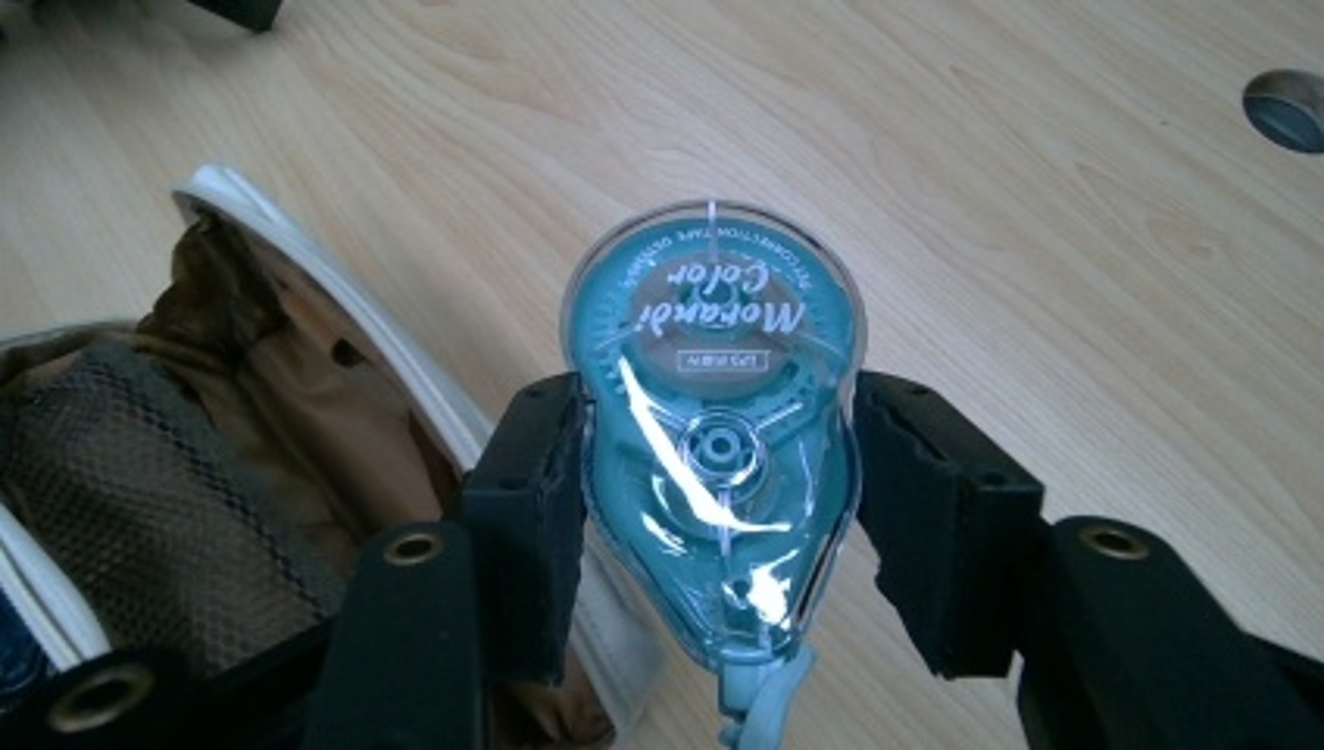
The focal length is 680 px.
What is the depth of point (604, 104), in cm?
32.7
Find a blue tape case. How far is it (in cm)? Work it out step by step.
Position in the image: (710, 423)
Edges: (713, 204), (713, 670)
Span in pixels = 670 - 204 = 466 px
Real span: about 6.0 cm
Distance from the camera = focal length * real span / span in pixels = 680 * 6.0 / 466 = 8.8 cm
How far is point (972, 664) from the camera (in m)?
0.073
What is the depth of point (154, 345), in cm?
23.8
